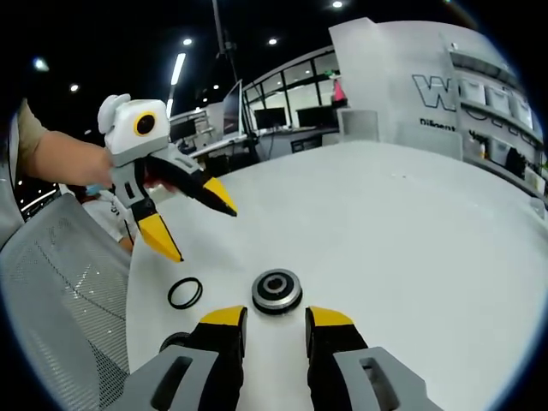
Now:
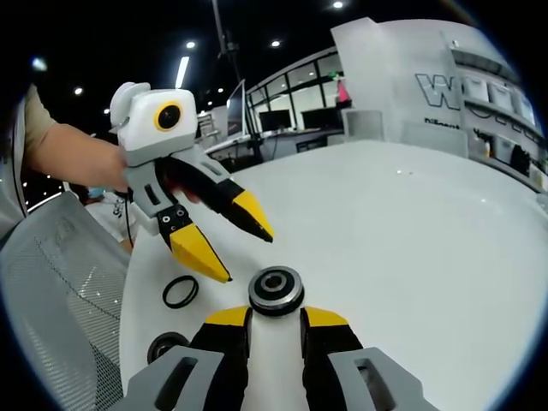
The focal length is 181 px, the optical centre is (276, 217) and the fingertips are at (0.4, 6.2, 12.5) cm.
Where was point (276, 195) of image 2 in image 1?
[271, 196]
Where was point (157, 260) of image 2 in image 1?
[156, 259]
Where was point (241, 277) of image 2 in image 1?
[243, 278]
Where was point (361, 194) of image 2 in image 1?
[355, 197]
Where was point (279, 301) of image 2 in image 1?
[280, 302]
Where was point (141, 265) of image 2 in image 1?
[142, 264]
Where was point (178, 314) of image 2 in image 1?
[184, 315]
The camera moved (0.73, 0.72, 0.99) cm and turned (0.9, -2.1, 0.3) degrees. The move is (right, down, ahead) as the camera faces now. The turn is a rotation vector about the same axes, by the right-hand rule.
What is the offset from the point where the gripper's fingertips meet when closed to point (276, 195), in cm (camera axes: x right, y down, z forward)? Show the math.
Same point in image 1: (271, 196)
Lens distortion: small
Without the rotation = (271, 196) rotated by (-0.9, 2.1, -0.3) degrees = (278, 199)
Disparity in y = 199 - 195 = 4 px, too small to triangulate
Estimated depth ≈ 34.0 cm
Right of the camera = (x - centre x) · depth / focal length = (276 - 276) · 34.0 / 181 = 0.0 cm
Down from the camera = (y - centre y) · depth / focal length = (195 - 217) · 34.0 / 181 = -4.1 cm
Offset = (right, down, depth) - fingertips = (0.0, -4.1, 34.0) - (0.4, 6.2, 12.5) = (-0.4, -10.3, 21.5) cm
Between the fingers? no
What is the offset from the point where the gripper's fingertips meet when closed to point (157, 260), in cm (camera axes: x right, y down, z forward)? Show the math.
Same point in image 1: (156, 259)
Lens distortion: too large to triangulate
Estimated depth ≈ 21.3 cm
Right of the camera ≈ -17.0 cm
Down from the camera ≈ 6.1 cm
Offset = (right, down, depth) - fingertips = (-17.0, 6.1, 21.3) - (0.4, 6.2, 12.5) = (-17.4, -0.1, 8.8) cm
Between the fingers? no
